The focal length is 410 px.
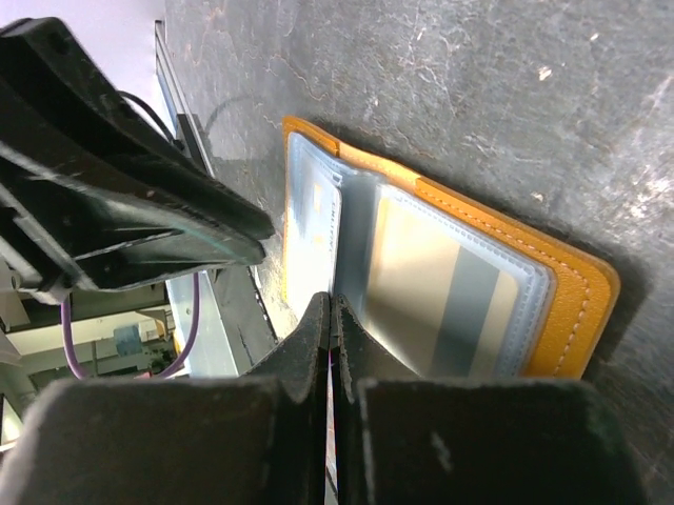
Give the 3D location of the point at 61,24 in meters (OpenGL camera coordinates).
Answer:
(-0.108, 0.091, -0.162)

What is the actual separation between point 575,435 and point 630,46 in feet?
0.241

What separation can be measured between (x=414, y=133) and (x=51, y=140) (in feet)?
0.424

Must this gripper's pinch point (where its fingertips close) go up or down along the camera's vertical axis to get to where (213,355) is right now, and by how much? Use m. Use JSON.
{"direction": "down", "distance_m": 0.104}

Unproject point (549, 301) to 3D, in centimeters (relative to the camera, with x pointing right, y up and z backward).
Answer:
(4.4, -1.0, -8.4)

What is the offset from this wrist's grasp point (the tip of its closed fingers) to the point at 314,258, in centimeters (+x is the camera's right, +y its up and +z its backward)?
(-0.7, 1.6, -2.3)

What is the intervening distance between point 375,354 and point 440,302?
0.030 m

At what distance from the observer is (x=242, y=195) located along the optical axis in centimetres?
30.0

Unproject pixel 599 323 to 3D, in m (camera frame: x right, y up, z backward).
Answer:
(0.051, -0.013, -0.078)

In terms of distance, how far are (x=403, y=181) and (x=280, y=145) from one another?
11.7 centimetres

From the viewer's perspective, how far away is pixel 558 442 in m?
0.031

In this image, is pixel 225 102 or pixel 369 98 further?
pixel 225 102

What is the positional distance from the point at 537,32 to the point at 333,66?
0.302ft

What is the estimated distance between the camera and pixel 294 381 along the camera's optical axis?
7.6cm

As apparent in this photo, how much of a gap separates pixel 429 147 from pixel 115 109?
134 mm

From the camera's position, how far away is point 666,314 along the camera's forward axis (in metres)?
0.073

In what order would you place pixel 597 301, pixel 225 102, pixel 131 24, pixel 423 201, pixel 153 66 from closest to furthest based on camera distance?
pixel 597 301 → pixel 423 201 → pixel 225 102 → pixel 131 24 → pixel 153 66

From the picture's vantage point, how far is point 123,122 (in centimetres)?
17.3

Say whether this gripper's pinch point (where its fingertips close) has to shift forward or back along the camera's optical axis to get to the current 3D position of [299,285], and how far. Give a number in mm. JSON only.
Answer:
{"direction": "forward", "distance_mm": 49}

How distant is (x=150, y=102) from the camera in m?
0.668

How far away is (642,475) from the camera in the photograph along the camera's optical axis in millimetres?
81

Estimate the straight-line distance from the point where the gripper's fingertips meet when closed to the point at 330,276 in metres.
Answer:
0.010

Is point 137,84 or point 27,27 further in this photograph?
point 137,84

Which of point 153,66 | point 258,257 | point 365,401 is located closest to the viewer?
point 365,401

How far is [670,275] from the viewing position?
0.236ft

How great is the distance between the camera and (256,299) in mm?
306
